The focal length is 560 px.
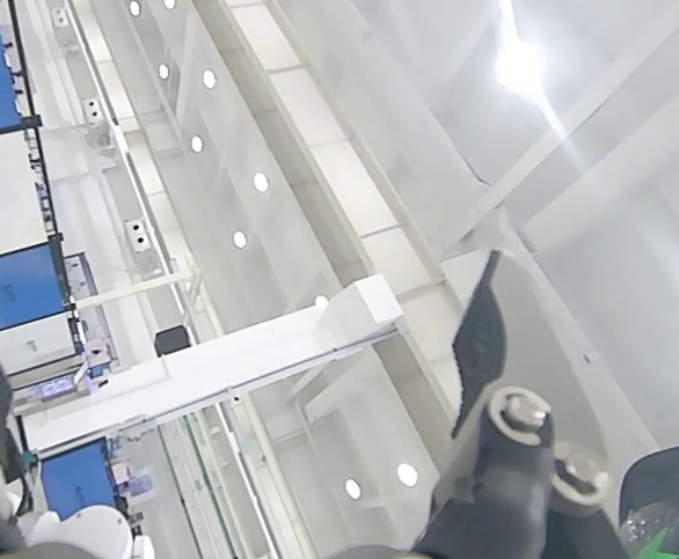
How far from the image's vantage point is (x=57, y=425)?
5836mm

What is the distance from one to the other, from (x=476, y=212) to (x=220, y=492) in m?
4.75

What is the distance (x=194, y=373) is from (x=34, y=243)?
2681mm

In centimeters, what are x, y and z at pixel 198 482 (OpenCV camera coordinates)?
(-183.2, 269.6, 732.4)

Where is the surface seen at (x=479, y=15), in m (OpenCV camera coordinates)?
(1.176, -2.229, 4.803)

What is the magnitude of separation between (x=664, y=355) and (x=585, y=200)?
50.25 inches

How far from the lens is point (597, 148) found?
4.61m

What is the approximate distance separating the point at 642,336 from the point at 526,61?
7.570 feet

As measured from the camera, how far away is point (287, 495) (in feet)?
23.25

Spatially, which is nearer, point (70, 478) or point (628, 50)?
point (628, 50)

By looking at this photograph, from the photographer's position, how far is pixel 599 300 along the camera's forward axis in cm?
492.4

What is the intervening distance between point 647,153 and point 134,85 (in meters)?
6.30

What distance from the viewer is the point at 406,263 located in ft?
19.16

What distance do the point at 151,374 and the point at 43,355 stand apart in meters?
1.20

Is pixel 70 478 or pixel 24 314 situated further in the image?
pixel 70 478

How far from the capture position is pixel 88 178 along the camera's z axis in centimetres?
674.0

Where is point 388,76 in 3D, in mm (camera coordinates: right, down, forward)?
(496, -2009, 5558)

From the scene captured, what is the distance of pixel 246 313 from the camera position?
741.0 cm

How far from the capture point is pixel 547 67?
15.148 feet

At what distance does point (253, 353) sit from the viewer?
6.12 metres
